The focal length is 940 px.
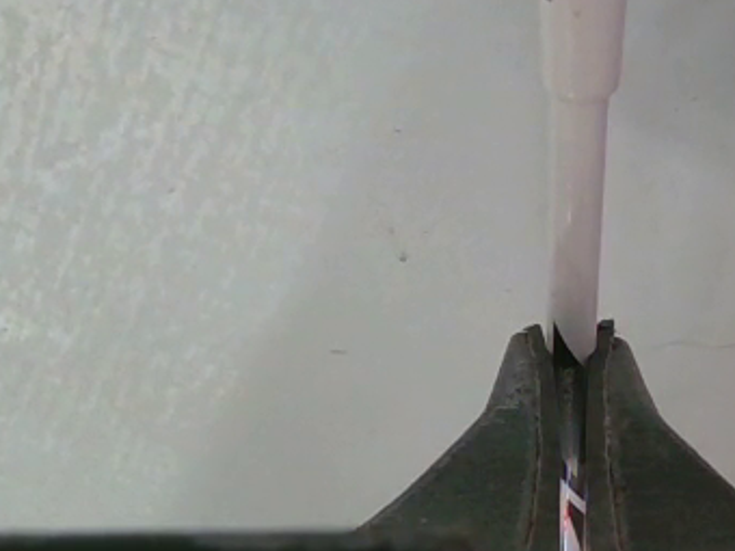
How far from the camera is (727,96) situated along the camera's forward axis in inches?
6.76

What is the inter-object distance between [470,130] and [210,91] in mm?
48

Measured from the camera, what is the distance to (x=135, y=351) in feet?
0.710

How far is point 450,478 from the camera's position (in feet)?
0.293

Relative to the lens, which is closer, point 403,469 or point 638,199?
point 638,199

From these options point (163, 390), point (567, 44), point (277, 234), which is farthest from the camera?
point (163, 390)

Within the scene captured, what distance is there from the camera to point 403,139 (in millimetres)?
182

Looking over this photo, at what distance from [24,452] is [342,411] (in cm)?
7.2

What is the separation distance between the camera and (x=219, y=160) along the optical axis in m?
0.187

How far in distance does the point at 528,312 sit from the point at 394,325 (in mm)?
30

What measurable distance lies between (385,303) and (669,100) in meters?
0.074

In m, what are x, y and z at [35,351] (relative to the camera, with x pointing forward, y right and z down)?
(0.217, -0.067, 0.016)

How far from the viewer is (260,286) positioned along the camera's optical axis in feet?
0.671

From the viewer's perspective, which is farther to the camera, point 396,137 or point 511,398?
point 396,137

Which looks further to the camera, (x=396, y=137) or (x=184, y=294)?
(x=184, y=294)

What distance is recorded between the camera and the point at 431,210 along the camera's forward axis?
192 mm

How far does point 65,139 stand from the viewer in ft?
0.610

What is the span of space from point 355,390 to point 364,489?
0.034 meters

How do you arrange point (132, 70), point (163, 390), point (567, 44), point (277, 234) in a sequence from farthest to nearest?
point (163, 390), point (277, 234), point (132, 70), point (567, 44)

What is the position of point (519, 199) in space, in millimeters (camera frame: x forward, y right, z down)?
(189, 31, -15)

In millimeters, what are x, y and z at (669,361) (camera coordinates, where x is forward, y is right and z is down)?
(214, 71, 21)

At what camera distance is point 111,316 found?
211 millimetres

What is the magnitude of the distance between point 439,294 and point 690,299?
57 mm
